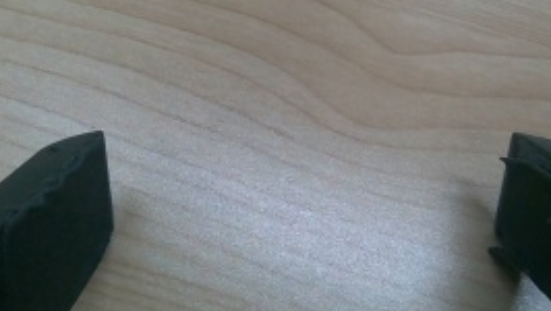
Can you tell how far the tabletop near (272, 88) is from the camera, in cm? 13 cm.
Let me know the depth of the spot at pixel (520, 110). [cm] 13 cm.
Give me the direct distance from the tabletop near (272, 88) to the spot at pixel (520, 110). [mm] 72 mm.
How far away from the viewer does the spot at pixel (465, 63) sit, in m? 0.13 m.
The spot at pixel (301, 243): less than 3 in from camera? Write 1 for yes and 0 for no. 0
